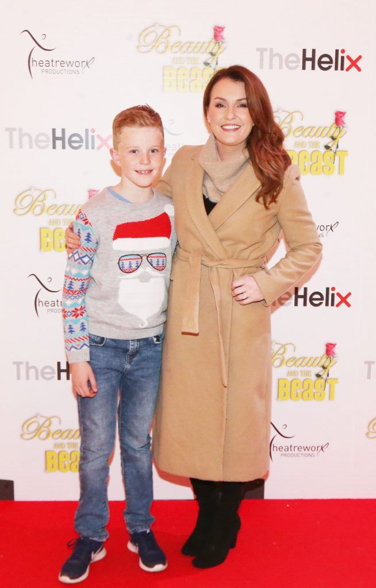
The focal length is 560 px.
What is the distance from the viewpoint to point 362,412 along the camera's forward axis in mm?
2660

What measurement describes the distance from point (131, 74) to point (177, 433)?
149 centimetres

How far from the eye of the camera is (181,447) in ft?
6.88

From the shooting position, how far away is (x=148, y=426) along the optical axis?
211cm

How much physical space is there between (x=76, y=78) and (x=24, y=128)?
0.31 m

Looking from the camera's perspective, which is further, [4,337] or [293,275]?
[4,337]

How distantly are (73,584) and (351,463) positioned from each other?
4.54 ft

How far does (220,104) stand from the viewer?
1.96 m

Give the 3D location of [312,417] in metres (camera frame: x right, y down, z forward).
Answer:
(0.59, 0.58, 2.66)

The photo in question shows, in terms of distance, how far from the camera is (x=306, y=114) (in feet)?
8.00

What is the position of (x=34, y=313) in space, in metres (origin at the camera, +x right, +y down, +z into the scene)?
(-0.69, 0.09, 2.53)

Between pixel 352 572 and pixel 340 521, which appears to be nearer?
pixel 352 572

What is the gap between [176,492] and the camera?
2678 mm

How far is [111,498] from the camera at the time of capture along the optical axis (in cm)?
266

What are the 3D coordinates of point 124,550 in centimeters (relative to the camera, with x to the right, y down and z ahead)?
(-25, 102, 223)

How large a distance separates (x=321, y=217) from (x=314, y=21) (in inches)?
32.5

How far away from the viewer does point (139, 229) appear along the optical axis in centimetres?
196

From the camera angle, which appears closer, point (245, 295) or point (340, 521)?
point (245, 295)

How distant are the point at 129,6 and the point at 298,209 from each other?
114 cm

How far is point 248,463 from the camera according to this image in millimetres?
2072

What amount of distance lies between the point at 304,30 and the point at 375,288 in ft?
3.82
